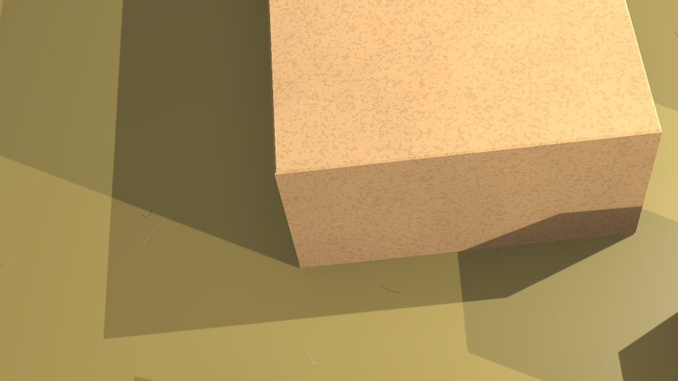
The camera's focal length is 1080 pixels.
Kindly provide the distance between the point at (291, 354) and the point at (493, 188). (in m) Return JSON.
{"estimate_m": 0.11}
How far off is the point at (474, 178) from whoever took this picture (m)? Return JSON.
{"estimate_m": 0.42}
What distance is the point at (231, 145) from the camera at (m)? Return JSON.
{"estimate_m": 0.51}
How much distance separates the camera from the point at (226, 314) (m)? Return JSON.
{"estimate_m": 0.46}
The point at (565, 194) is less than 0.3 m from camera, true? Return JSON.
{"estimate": false}
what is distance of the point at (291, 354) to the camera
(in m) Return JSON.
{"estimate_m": 0.45}
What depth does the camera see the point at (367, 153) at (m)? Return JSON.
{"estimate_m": 0.41}
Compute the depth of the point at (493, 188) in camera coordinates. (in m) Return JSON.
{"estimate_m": 0.42}
